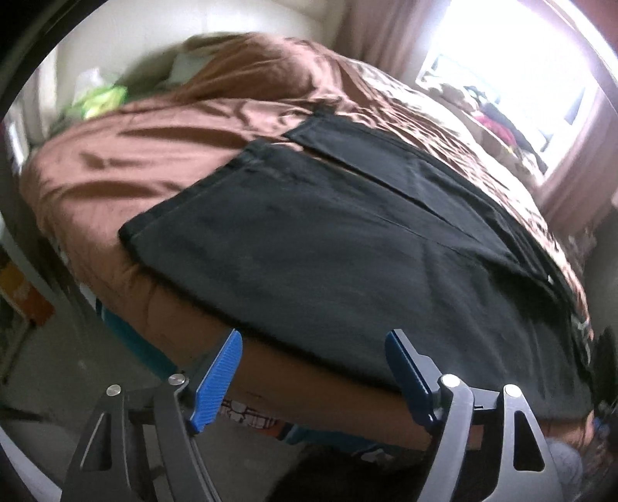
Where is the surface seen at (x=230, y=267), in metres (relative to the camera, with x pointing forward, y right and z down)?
(0.161, -0.057, 0.000)

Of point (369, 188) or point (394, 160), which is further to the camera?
point (394, 160)

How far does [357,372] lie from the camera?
0.141 metres

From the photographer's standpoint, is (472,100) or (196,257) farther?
(472,100)

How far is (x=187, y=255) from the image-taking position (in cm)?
15.4

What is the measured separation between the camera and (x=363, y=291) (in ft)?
0.606

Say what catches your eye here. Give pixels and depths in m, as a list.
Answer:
- brown blanket (154, 154): 0.224 m

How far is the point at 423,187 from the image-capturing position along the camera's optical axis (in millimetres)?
378

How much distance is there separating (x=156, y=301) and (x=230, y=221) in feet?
0.289

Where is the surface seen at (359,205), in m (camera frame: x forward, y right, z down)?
(0.258, 0.055, -0.070)

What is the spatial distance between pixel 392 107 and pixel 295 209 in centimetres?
84.9

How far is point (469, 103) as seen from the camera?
3.420 feet

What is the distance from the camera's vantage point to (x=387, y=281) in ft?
0.653

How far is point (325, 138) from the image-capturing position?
1.222 feet

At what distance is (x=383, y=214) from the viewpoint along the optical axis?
0.263m

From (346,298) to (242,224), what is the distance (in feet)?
0.338

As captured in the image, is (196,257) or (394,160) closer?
(196,257)

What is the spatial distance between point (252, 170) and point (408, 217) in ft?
0.646
